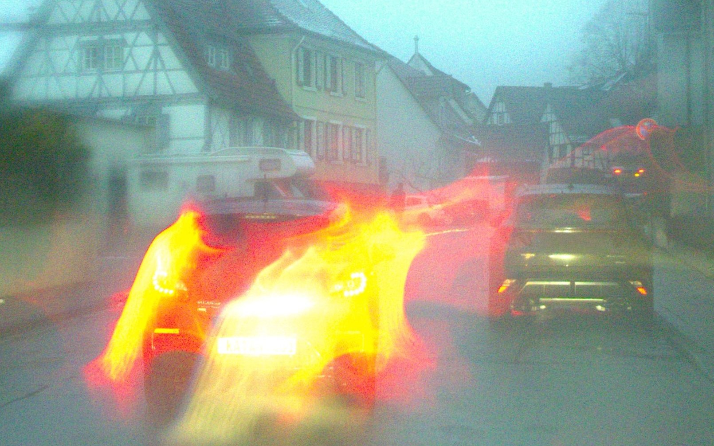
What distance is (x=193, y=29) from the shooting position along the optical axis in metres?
51.6

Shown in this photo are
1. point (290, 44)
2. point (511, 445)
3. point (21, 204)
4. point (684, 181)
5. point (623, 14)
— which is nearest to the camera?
point (511, 445)

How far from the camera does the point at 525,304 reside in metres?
17.0

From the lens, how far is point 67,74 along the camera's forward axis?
171ft

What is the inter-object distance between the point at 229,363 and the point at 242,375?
0.11 meters

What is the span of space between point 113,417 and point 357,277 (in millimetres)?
1774

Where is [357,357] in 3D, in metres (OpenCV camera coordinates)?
(0.00, 0.84, 9.63)

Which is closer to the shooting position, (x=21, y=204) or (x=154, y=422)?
(x=154, y=422)

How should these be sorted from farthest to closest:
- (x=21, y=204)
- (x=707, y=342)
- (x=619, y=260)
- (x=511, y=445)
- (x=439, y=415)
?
(x=21, y=204) → (x=619, y=260) → (x=707, y=342) → (x=439, y=415) → (x=511, y=445)

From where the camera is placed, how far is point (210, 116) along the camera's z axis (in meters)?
50.8

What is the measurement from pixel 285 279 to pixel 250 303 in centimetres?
27

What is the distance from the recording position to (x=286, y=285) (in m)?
9.64

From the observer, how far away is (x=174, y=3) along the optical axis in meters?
51.9

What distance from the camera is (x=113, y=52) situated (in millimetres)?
51823

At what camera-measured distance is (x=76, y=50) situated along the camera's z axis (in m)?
52.2

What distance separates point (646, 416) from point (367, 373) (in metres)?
2.20

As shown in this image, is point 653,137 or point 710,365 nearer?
point 710,365

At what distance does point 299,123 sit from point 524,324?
41.1 m

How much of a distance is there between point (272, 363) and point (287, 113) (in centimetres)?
4567

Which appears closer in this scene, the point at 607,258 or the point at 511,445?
the point at 511,445

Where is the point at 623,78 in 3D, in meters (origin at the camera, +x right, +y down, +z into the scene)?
(7.25, -3.90, 41.40)

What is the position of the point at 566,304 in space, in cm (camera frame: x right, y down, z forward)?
(234, 91, 1704)

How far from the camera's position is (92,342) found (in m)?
9.64
